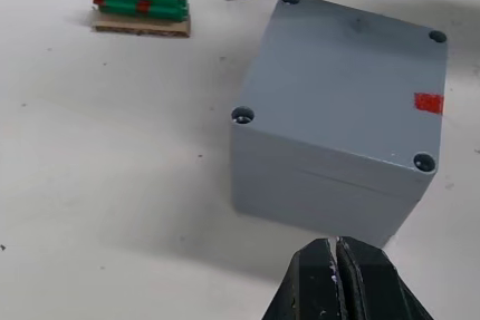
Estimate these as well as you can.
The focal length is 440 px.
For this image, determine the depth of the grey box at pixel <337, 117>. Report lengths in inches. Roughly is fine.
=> The grey box at pixel <337, 117> sits about 6in away.
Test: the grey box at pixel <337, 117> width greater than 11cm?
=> No
